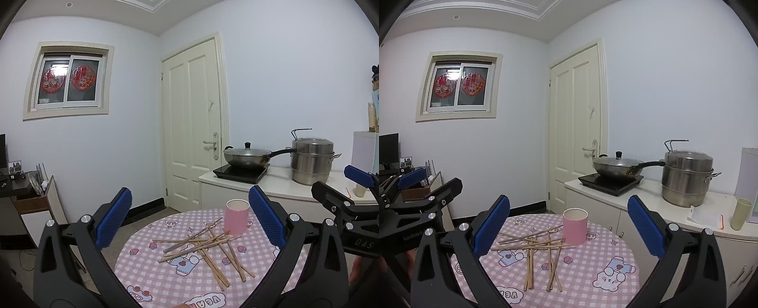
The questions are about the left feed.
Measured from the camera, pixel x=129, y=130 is 1601 mm away.
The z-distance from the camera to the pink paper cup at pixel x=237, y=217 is 405 mm.
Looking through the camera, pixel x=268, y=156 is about 752 mm away.
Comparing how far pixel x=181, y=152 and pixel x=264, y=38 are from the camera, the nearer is pixel x=264, y=38.
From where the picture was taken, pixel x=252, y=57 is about 986 mm away.
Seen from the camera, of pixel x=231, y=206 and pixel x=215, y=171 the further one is pixel x=215, y=171.
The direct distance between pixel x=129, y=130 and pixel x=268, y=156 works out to 1454 mm.
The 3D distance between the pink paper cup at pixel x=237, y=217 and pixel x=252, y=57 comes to 1186 mm.
